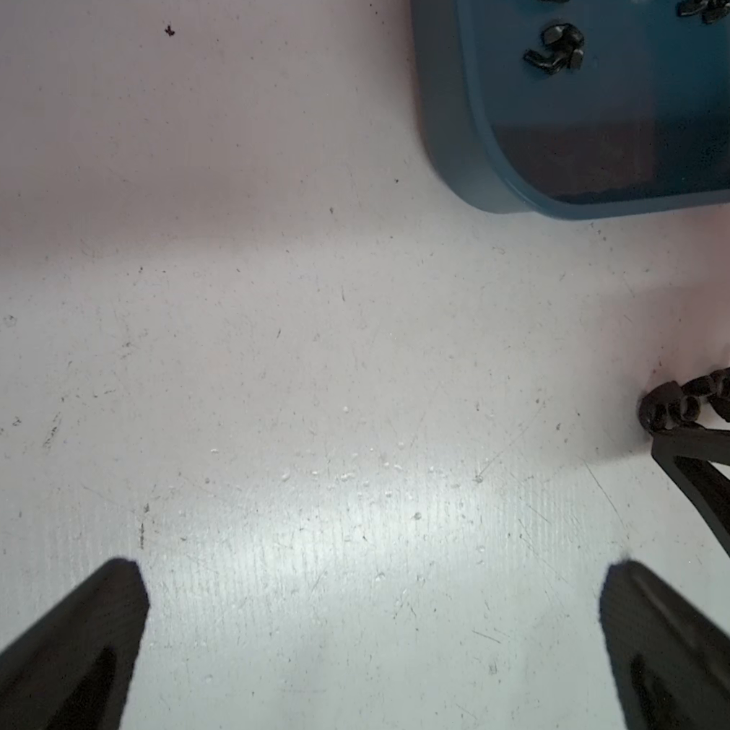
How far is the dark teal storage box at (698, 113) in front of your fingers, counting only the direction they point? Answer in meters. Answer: 0.255
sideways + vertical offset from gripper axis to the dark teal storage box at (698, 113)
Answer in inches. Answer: right: 7.9; up: 2.3
